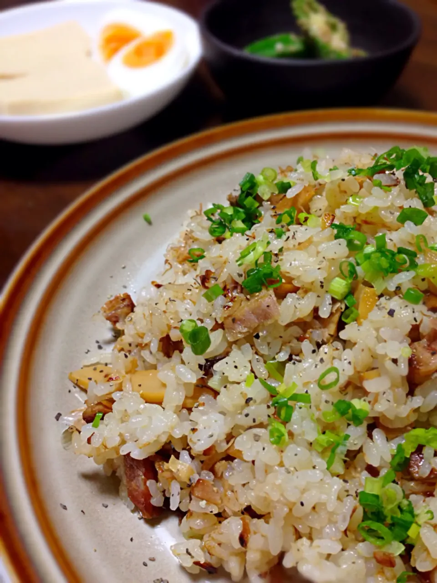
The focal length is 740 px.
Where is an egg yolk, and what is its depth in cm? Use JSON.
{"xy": [149, 49], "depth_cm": 43.4}
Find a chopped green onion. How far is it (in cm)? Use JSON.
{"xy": [375, 533], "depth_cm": 24.0}
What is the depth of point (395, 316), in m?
0.25
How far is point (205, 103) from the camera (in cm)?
40.8
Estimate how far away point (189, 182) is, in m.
0.32
